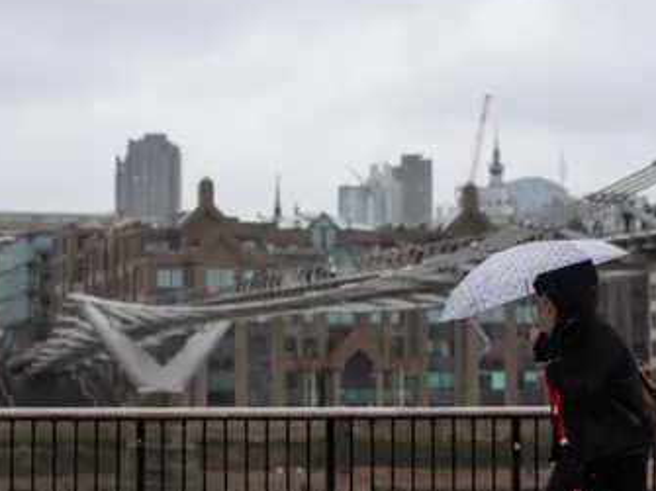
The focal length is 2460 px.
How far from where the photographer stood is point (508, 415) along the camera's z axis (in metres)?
12.4

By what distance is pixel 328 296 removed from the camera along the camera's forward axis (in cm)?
7591

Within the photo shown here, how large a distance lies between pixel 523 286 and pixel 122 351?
230ft

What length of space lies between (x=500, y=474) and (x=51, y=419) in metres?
62.4

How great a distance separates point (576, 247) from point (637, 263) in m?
61.7

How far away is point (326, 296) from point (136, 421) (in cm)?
6360

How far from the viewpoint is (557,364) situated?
9.70 metres

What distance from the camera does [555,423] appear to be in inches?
388

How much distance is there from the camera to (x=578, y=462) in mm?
9685

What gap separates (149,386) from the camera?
7808 centimetres

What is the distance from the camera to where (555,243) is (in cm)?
984

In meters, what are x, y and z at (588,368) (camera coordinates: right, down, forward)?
(1.01, 0.48, 9.64)

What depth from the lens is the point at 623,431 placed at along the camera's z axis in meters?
9.65

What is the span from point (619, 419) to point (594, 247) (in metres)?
0.70

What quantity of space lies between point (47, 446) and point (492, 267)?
69780mm

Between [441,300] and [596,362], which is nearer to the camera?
[596,362]

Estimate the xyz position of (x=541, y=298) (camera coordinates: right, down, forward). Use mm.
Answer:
(836, 208, 9692)

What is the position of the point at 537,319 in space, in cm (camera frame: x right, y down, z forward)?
(84, 30, 991)

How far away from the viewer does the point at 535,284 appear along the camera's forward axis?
31.7ft
